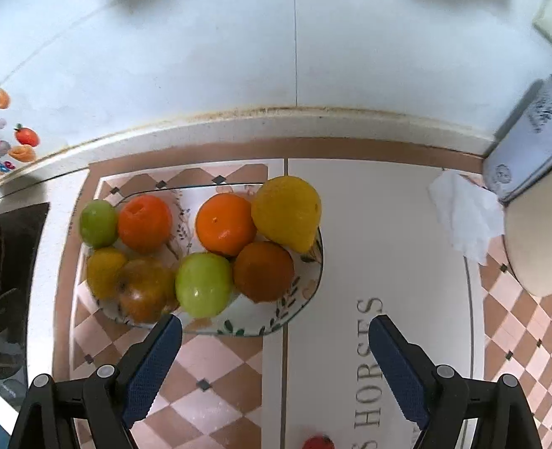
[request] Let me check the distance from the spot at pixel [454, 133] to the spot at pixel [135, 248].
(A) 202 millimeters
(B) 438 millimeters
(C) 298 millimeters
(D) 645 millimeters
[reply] B
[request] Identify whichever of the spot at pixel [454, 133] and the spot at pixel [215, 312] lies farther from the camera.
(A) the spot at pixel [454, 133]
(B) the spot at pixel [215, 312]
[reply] A
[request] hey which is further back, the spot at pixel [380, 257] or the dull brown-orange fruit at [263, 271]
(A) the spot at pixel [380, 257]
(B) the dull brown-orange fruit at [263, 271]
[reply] A
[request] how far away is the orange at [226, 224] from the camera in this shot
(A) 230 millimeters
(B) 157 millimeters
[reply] A
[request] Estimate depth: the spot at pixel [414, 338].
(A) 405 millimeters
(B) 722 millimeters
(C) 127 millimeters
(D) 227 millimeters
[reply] D
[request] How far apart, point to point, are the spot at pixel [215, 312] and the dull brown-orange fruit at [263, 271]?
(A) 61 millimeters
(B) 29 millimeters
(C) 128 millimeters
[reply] A
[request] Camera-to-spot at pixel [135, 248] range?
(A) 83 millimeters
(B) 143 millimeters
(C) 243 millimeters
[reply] C
